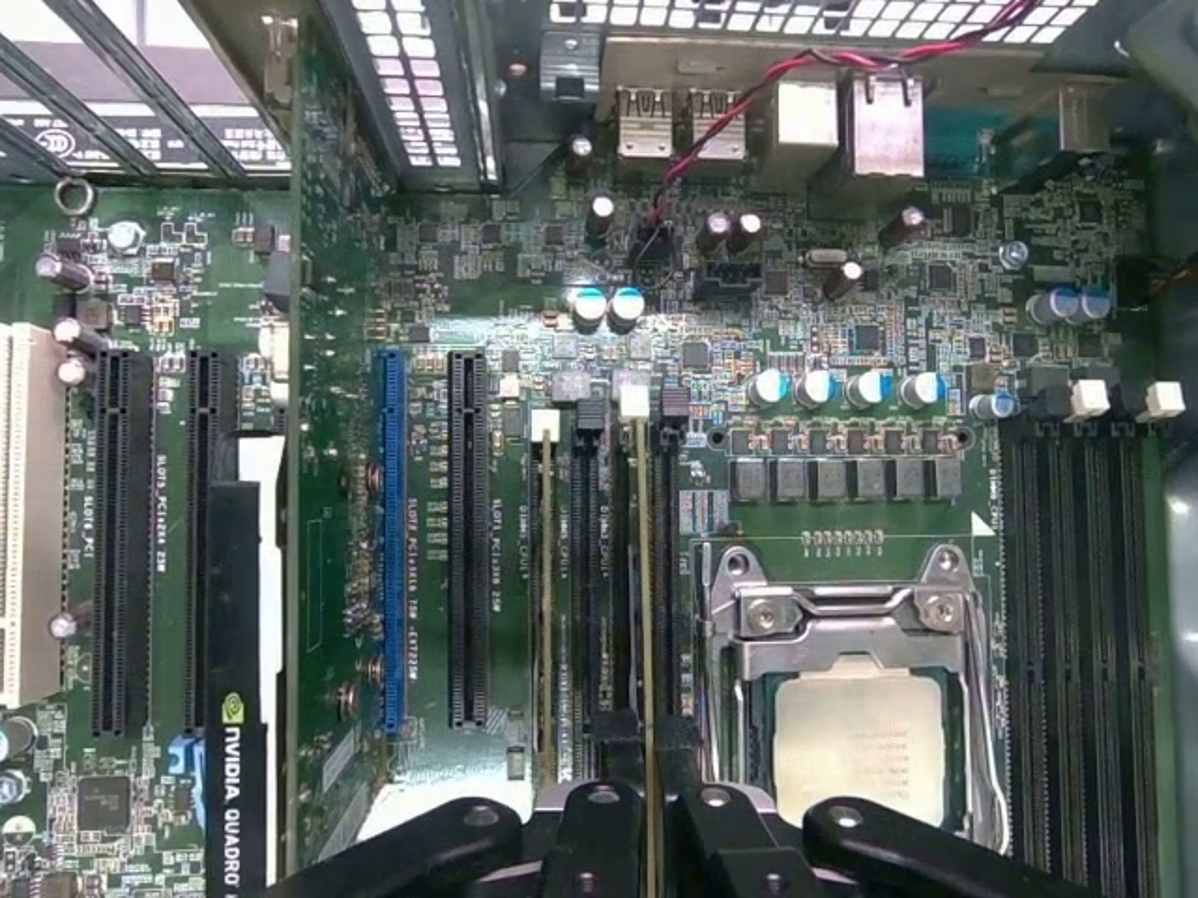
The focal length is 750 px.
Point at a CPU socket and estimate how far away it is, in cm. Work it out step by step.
Pixel: (856, 711)
Edges: (701, 695), (991, 695)
Apparent span = 991 − 701 = 290 px
Physical span ≈ 7.6 cm
Depth = focal length × physical span ÷ apparent span = 750 × 7.6 ÷ 290 = 19.7 cm
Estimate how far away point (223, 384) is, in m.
0.176
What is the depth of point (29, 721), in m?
0.175
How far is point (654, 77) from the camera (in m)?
0.170
